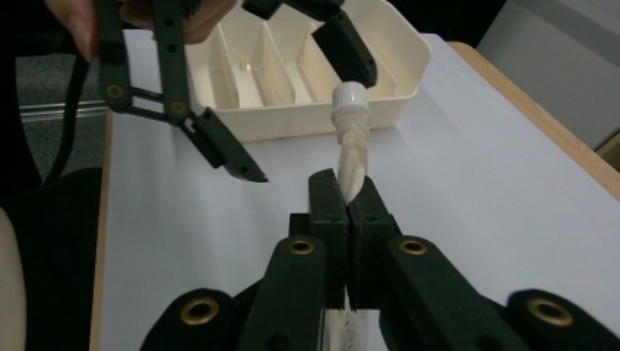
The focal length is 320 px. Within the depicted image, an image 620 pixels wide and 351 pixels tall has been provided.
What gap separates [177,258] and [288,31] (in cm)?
28.4

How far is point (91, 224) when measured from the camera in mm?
286

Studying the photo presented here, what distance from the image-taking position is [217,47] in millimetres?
352

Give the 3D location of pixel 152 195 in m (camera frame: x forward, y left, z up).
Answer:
(0.262, 0.129, -0.017)

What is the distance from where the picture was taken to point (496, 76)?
0.523 m

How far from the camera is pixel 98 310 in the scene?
0.202m

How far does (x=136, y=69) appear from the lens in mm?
359

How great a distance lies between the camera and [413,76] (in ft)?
1.084

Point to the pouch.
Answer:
[353, 157]

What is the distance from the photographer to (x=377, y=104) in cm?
31.3

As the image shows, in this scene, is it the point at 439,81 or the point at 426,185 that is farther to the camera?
the point at 439,81

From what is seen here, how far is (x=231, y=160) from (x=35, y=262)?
23.3 cm

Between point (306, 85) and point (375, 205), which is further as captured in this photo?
point (306, 85)

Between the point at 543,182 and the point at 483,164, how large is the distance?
0.066m

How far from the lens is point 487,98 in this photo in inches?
17.42

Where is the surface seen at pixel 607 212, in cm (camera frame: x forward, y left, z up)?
(32.7, -30.9, -3.9)

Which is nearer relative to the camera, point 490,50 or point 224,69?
point 224,69

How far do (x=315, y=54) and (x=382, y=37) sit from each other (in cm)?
8.2
